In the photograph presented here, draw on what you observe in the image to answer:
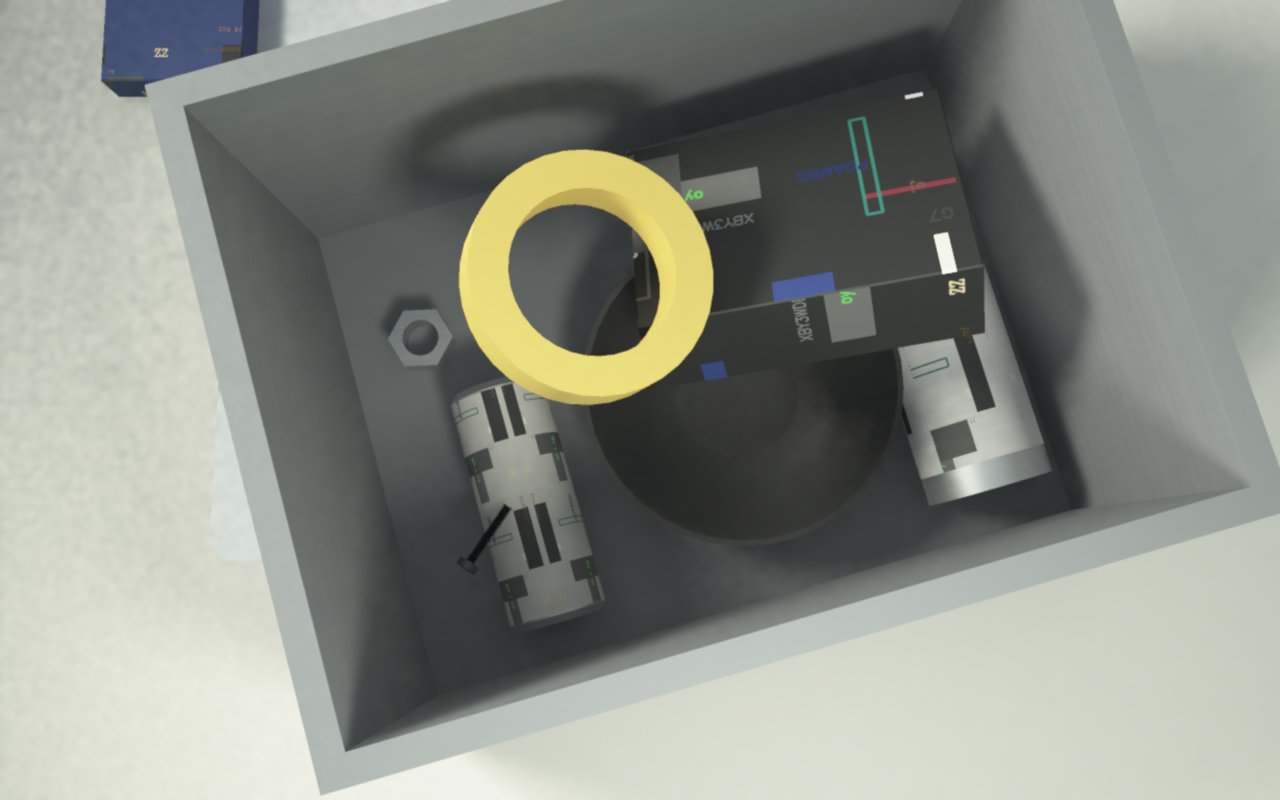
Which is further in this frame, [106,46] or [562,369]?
[106,46]

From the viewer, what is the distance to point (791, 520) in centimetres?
68.1

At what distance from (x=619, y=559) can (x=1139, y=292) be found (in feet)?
1.031

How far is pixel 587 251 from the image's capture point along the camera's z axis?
740mm

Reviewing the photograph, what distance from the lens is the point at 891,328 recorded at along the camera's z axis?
0.601m

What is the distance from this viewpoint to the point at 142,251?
0.746 metres

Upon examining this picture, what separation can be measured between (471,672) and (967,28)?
1.449ft

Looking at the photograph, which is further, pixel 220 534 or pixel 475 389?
pixel 220 534

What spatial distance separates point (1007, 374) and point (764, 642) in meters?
0.249

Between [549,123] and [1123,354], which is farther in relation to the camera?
[549,123]

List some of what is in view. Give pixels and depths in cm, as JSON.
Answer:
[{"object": "can", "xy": [537, 498], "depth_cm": 67.0}]

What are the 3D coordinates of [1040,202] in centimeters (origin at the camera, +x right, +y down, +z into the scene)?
(20.1, -9.9, 63.5)

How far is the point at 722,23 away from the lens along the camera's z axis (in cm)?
60.3

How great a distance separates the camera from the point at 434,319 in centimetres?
71.9

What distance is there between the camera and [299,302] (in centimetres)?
64.3

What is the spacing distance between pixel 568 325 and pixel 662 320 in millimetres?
180

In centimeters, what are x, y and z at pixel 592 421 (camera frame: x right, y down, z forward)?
(-2.5, 1.1, 67.4)

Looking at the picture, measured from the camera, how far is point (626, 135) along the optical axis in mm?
719
